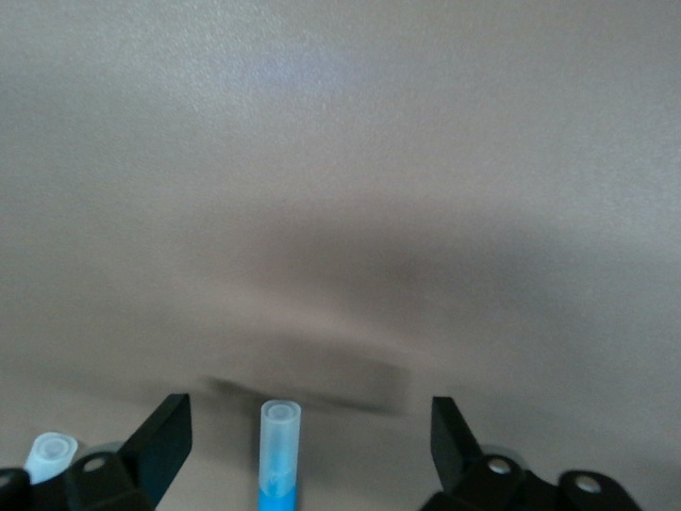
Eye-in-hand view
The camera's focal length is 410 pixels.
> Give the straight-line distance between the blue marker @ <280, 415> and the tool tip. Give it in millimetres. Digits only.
14
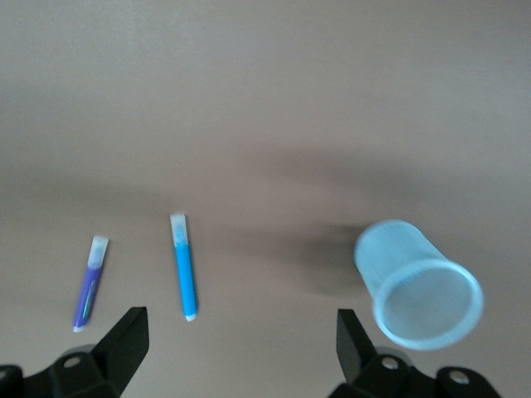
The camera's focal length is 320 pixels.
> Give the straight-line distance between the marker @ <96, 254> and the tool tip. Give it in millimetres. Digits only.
272
